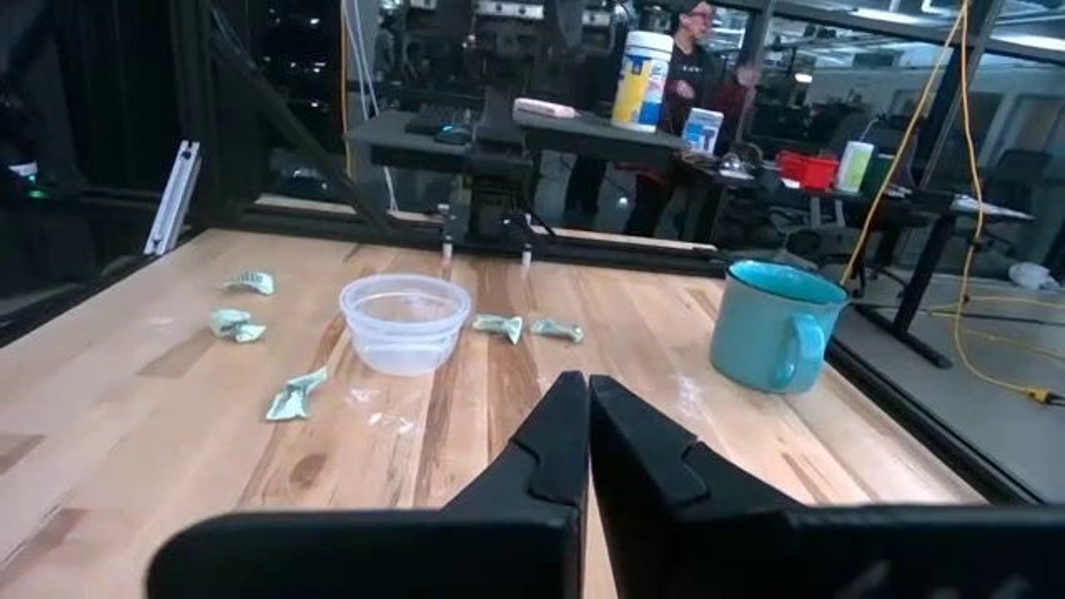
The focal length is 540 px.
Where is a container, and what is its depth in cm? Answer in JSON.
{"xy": [405, 348], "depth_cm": 43.0}
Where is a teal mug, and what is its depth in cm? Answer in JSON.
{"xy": [782, 305], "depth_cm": 45.7}
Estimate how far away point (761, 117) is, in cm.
343.1
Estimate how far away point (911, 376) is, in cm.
252.1
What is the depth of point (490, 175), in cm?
70.7
